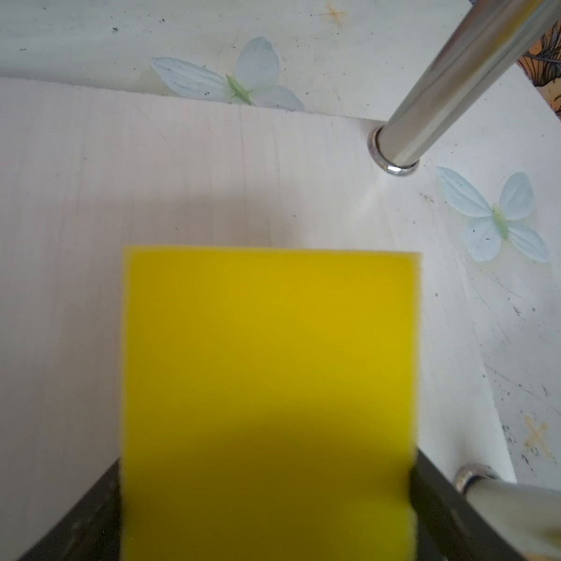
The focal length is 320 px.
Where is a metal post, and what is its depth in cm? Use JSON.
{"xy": [442, 87], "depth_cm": 13.0}
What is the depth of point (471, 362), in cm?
14.4
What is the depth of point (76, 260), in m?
0.12
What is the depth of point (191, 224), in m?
0.13
